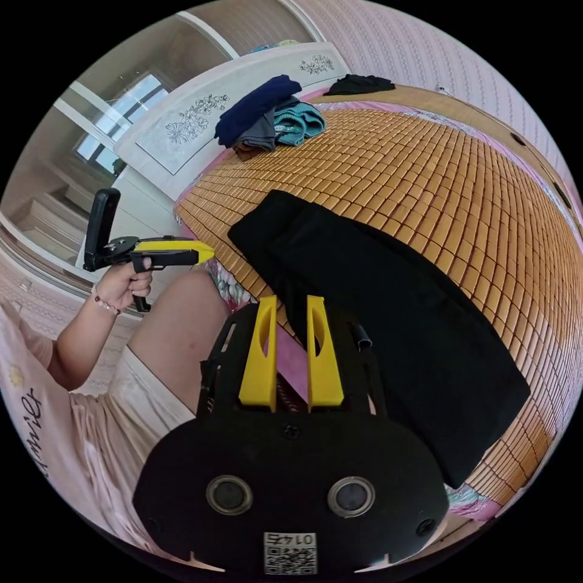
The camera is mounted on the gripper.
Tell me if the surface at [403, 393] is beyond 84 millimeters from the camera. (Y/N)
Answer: Y
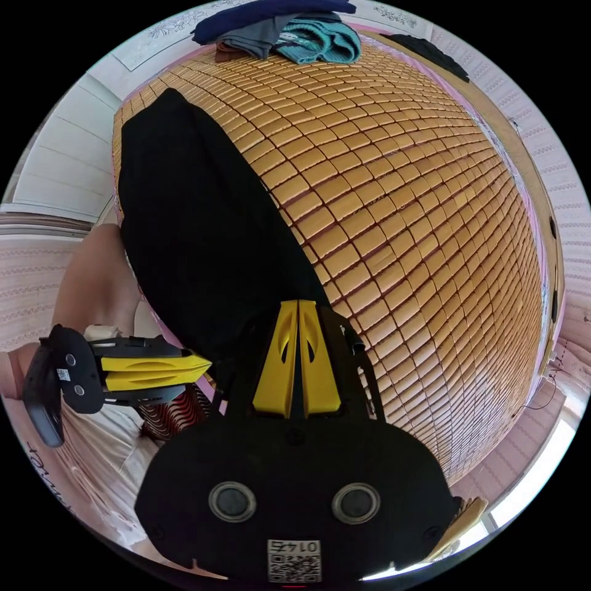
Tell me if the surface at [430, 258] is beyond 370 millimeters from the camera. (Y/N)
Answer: N
